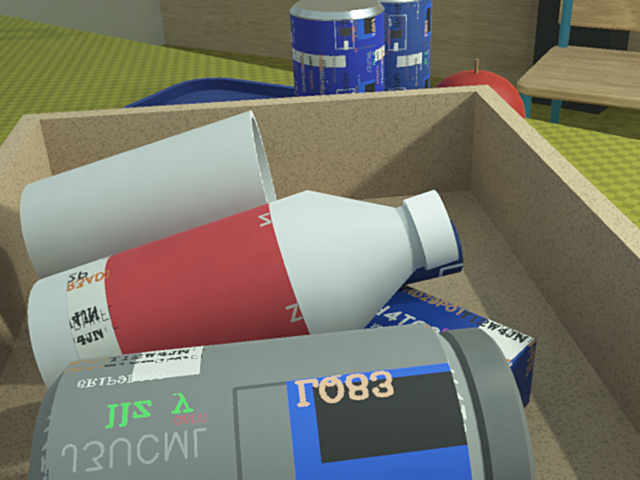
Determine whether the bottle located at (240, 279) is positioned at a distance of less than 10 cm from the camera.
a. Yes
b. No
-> b
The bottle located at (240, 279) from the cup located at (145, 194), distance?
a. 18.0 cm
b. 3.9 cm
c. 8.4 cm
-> c
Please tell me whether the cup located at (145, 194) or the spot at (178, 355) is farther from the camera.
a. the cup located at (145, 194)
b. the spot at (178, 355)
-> a
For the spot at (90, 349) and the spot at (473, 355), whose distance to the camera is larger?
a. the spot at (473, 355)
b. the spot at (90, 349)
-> b
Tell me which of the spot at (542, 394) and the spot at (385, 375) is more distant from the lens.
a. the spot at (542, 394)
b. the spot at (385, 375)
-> a
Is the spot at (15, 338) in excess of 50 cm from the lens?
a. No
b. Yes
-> a
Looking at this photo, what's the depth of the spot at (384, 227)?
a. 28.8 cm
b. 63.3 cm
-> a
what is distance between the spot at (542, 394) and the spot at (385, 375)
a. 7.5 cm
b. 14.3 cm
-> b
